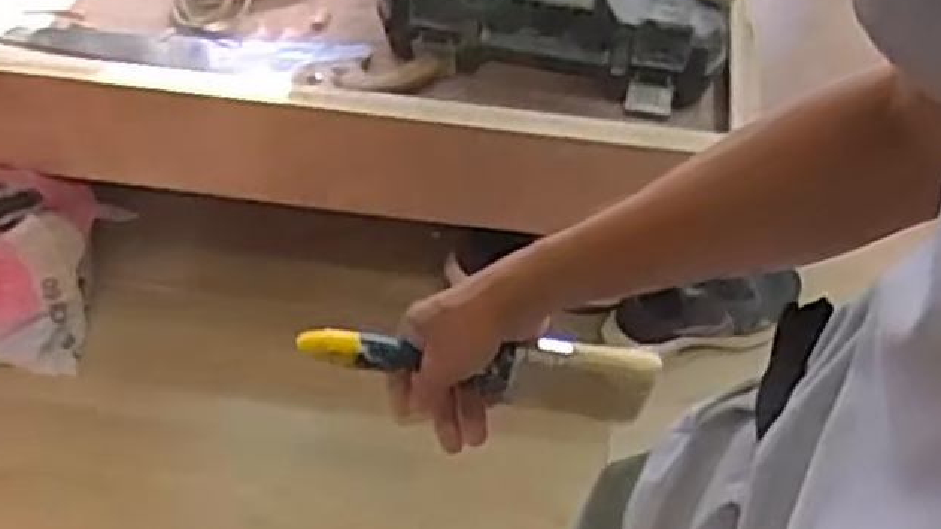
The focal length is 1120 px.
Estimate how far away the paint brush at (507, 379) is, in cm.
71.1
